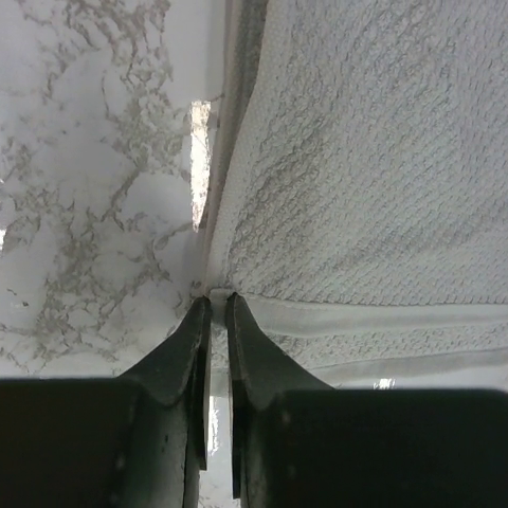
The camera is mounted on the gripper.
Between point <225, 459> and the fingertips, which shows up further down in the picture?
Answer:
Point <225, 459>
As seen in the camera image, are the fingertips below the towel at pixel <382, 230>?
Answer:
Yes
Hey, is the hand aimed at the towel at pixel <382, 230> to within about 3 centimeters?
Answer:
No
